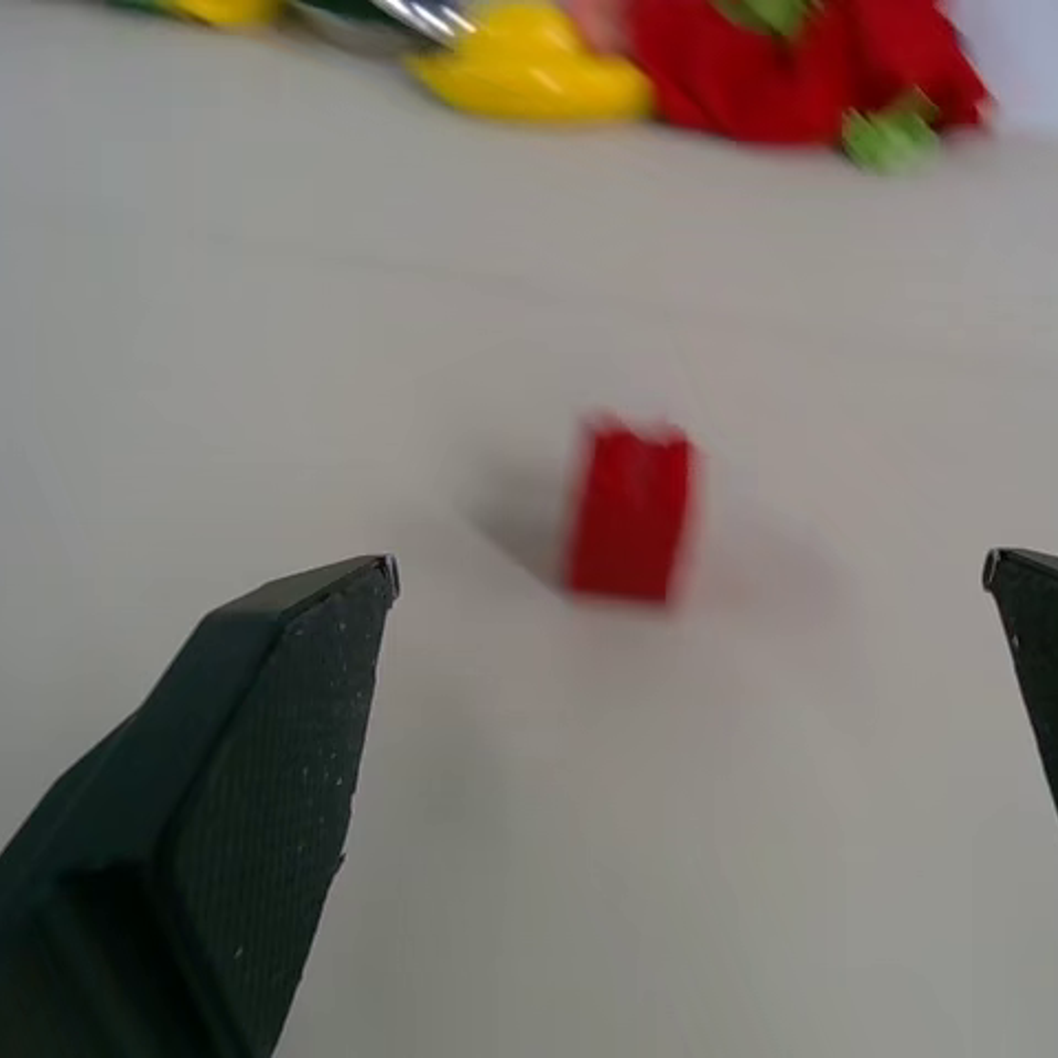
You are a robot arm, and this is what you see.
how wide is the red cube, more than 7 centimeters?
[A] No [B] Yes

A

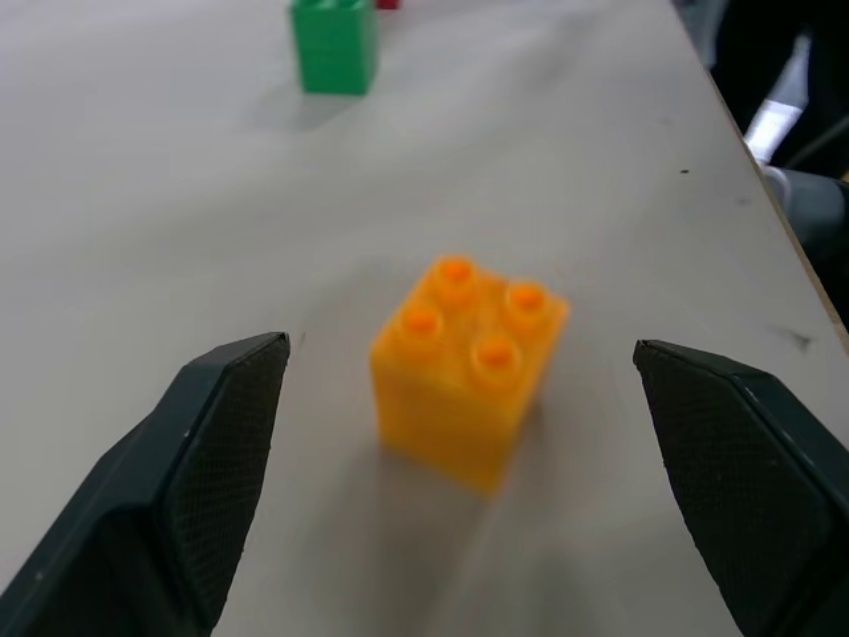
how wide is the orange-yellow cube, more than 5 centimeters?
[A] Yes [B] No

B

